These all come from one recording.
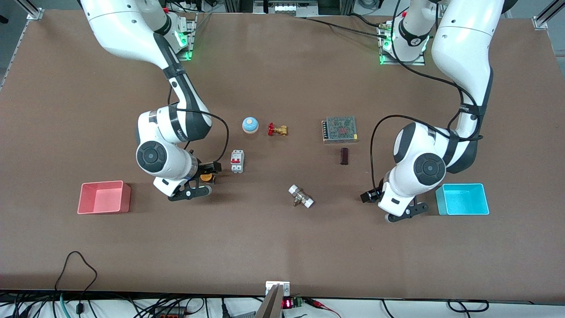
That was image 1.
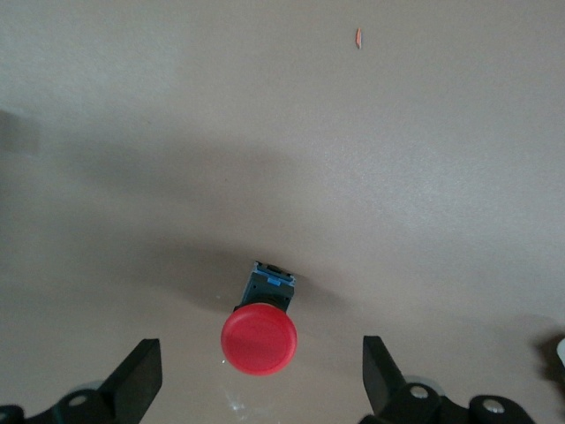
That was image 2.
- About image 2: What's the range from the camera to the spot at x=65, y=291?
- 24.4 centimeters
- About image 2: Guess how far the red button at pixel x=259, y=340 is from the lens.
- 17.0 centimeters
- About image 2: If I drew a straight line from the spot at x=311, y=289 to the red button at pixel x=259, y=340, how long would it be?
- 8.2 centimeters
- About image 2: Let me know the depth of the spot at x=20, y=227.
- 23.6 centimeters
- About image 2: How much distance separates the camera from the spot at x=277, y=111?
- 22.5 centimeters
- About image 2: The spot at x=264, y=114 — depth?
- 22.6 centimeters
